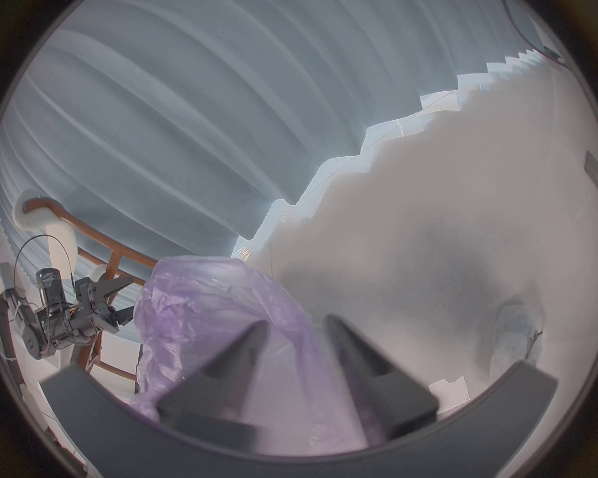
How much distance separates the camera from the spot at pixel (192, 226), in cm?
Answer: Approx. 50 cm.
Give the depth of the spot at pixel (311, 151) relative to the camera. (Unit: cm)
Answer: Approx. 43 cm.
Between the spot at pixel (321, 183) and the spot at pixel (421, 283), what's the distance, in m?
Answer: Approx. 0.38 m.
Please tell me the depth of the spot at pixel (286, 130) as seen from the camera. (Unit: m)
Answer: Approx. 0.38 m.
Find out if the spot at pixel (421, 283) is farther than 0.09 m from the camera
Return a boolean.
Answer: True
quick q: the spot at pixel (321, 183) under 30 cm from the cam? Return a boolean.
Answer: False
